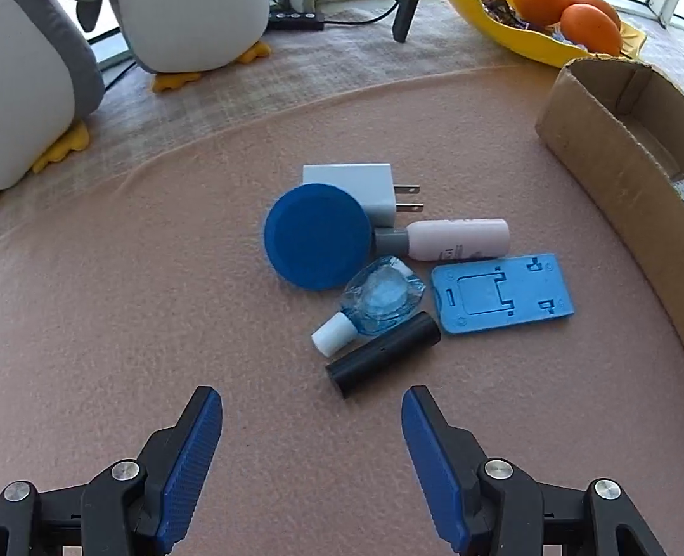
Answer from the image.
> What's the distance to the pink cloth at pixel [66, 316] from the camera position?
17.6 cm
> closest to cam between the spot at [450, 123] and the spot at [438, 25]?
the spot at [450, 123]
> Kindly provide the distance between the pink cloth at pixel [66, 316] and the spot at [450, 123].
27.2 cm
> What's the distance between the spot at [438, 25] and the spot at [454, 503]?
41.5 cm
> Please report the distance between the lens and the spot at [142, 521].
5.9 cm
